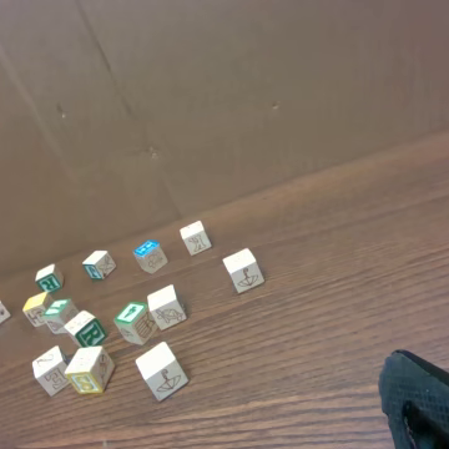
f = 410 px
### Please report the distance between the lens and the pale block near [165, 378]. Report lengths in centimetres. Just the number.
33.3

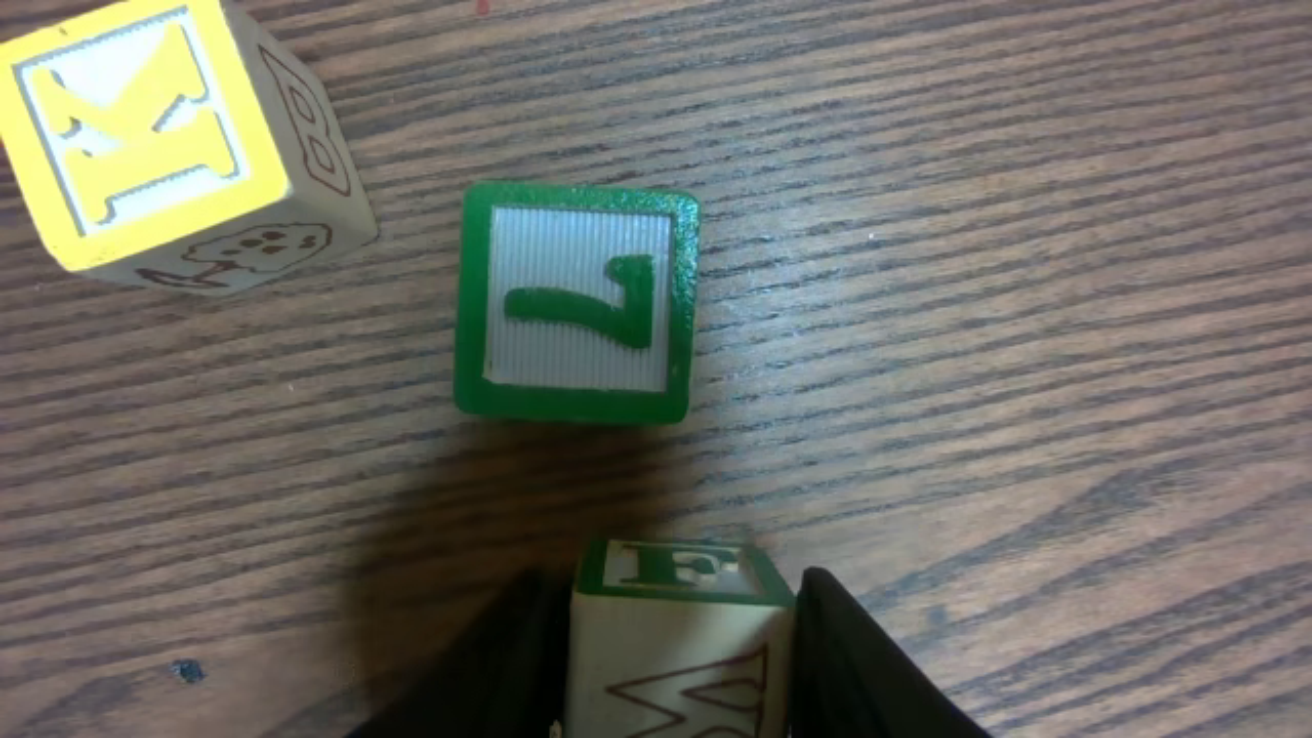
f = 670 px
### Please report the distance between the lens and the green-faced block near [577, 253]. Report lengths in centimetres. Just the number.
8.3

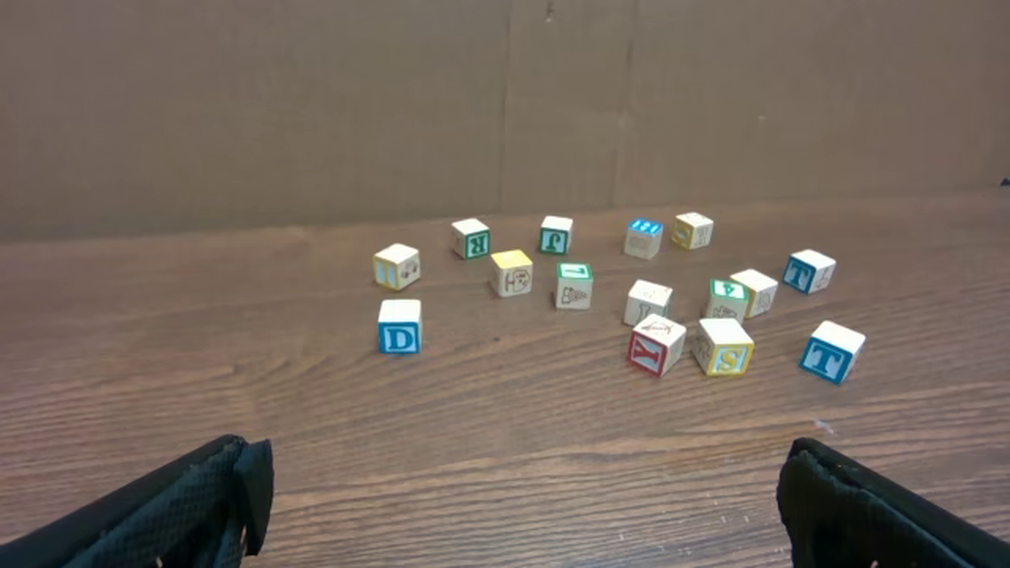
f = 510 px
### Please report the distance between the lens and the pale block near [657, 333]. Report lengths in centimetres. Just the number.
37.2

